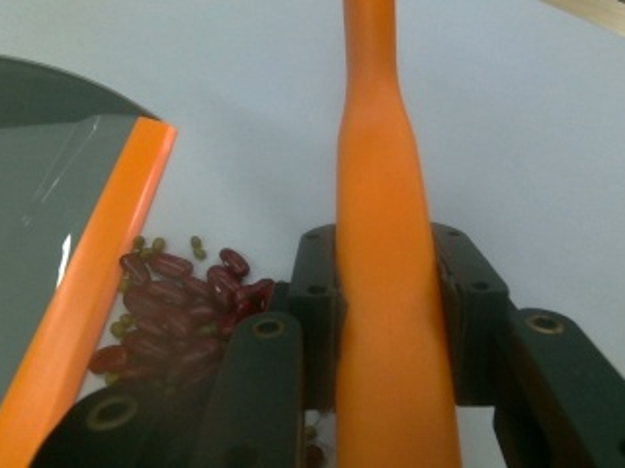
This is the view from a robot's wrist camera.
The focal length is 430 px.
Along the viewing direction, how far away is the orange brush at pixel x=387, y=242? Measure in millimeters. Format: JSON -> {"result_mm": 93}
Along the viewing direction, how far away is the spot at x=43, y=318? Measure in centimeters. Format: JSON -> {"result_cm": 14.9}
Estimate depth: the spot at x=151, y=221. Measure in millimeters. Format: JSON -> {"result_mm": 173}
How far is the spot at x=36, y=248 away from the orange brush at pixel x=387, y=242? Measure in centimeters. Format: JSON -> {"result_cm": 13.8}
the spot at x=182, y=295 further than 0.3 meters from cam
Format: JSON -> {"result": false}
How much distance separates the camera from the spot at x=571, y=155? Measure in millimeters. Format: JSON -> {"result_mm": 204}
